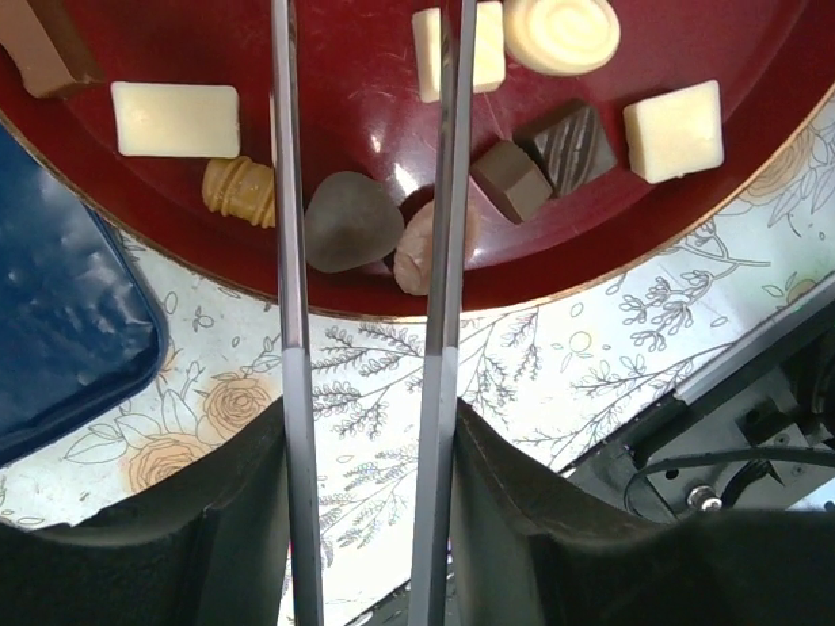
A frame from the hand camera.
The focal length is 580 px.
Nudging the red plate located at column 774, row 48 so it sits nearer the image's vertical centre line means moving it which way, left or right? left
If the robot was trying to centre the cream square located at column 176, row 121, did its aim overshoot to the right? yes
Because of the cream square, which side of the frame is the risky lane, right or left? left
